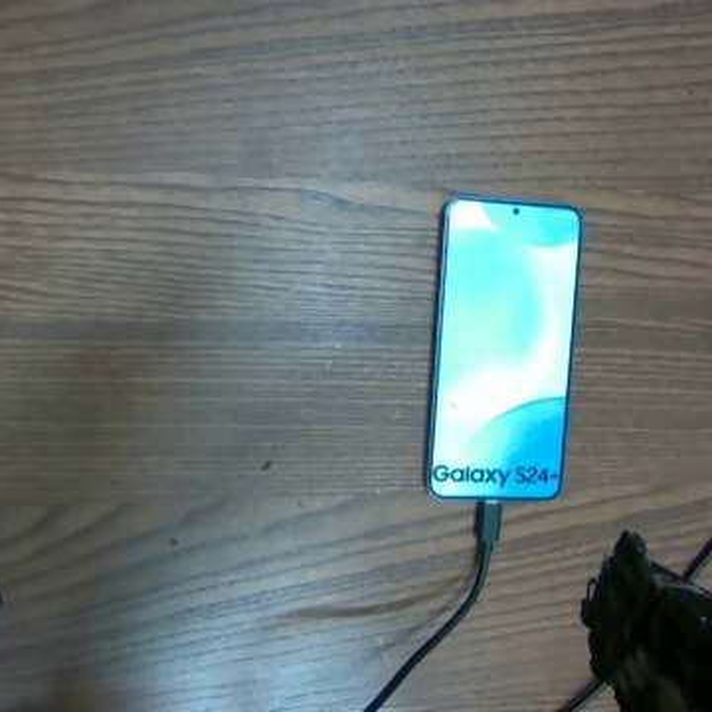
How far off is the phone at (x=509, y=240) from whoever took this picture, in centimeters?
About 33.4 cm from the camera.
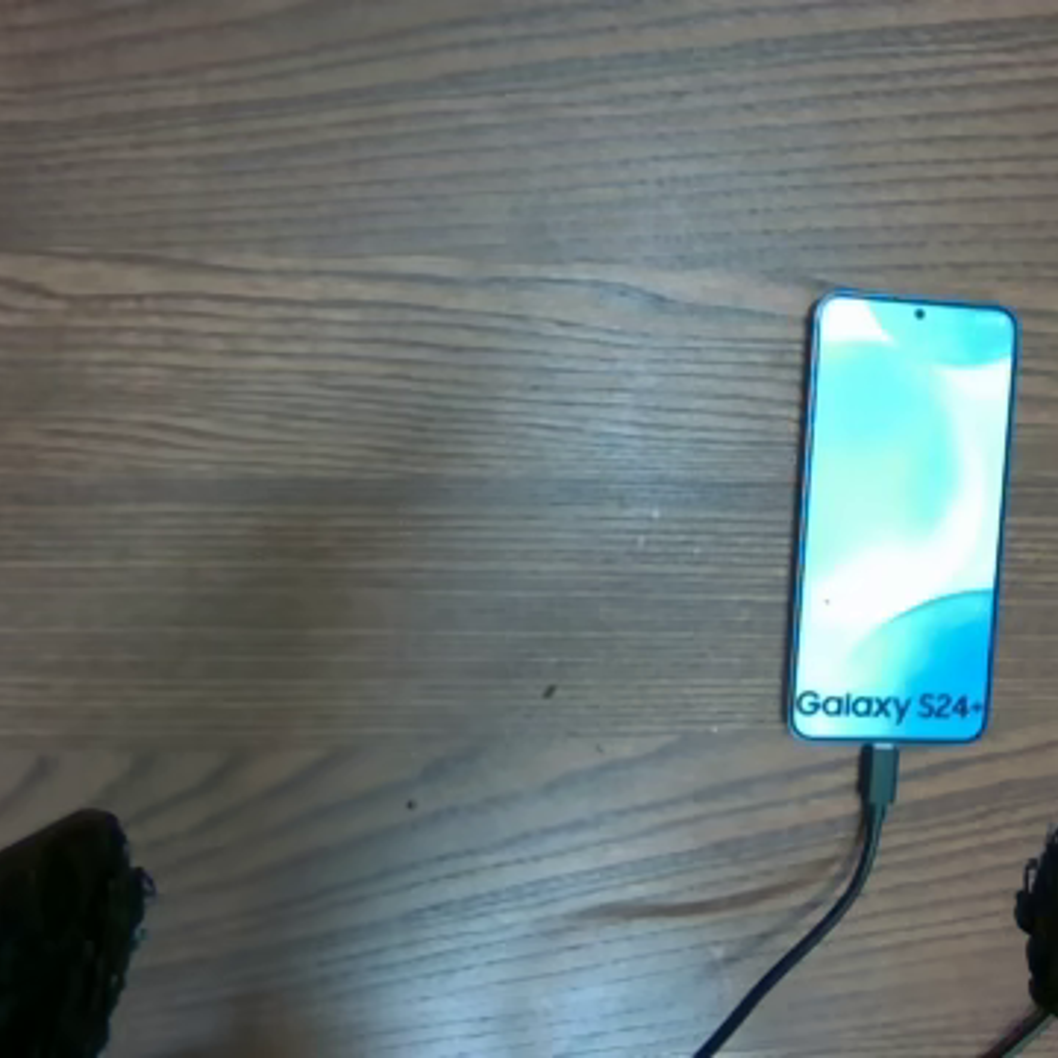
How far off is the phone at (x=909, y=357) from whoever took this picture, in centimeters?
About 33.4 cm from the camera.
